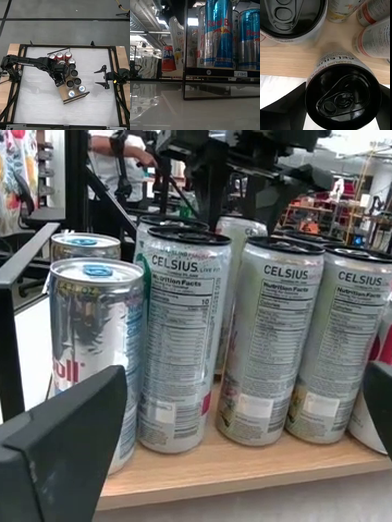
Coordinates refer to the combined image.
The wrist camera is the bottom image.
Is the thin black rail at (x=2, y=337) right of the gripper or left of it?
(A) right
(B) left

B

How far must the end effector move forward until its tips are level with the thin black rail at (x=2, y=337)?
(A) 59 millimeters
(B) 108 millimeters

A

